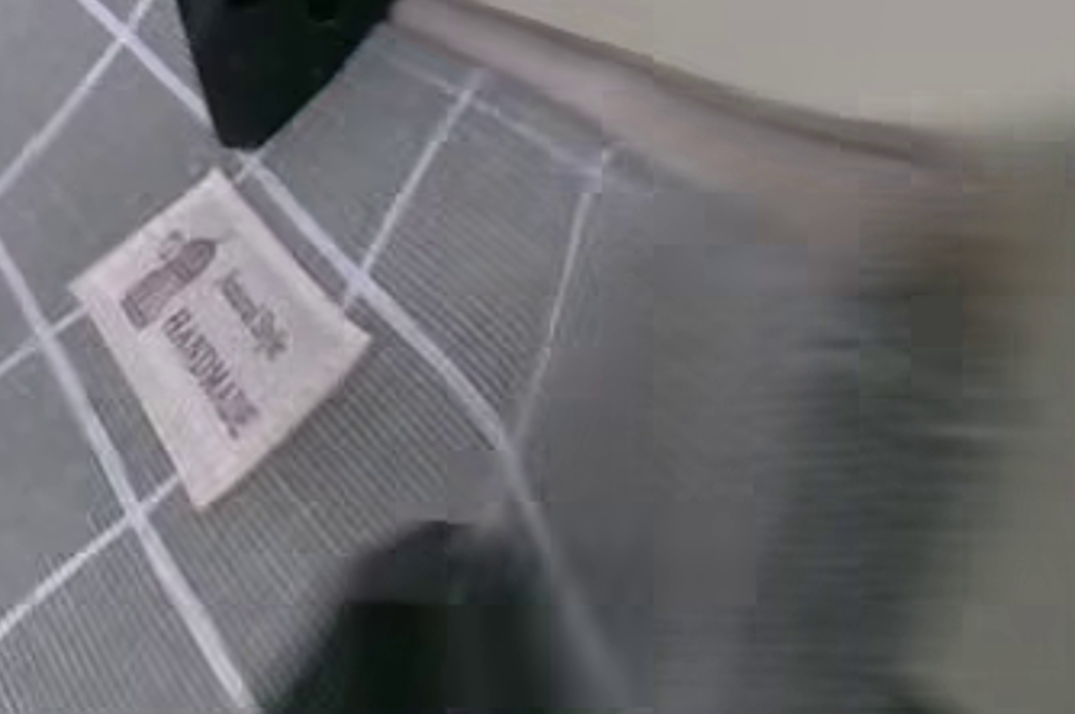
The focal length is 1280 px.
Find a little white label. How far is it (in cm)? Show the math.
Position in the image: (230, 345)
Opposite edges: (140, 396), (294, 264)
Span in the image = sqrt((294 - 140)^2 + (396 - 264)^2) = 203 px
Actual span: about 2.2 cm
Distance from the camera = focal length * actual span / span in the image = 1280 * 2.2 / 203 = 13.9 cm
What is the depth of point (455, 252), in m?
0.118
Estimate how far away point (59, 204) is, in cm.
15.8
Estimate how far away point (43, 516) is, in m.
0.136
